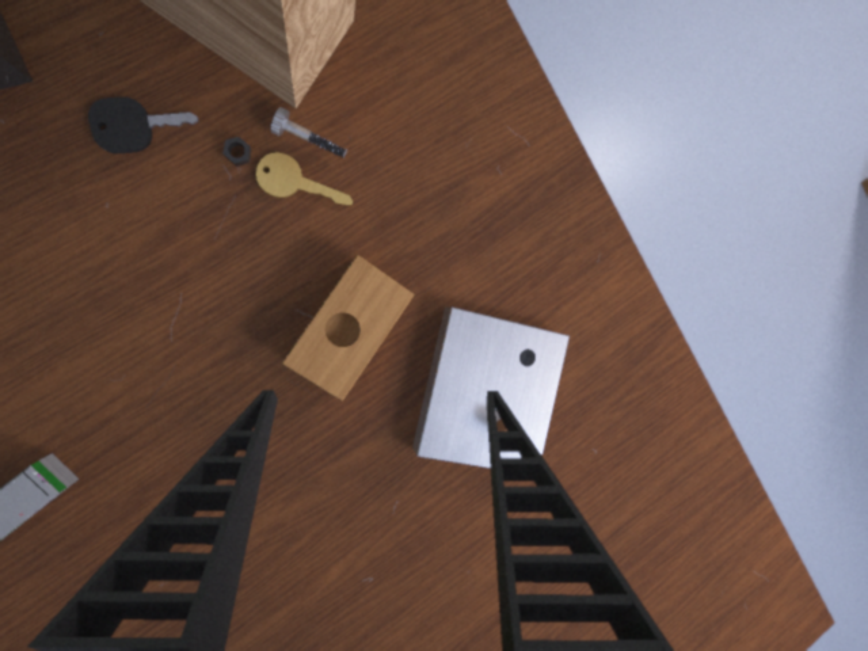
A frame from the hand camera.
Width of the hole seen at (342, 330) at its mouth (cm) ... 1.9 centimetres
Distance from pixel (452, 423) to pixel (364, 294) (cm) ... 9.3 centimetres
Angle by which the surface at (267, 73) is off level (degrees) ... 90°
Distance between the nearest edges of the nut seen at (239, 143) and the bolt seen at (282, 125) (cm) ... 1.4 centimetres
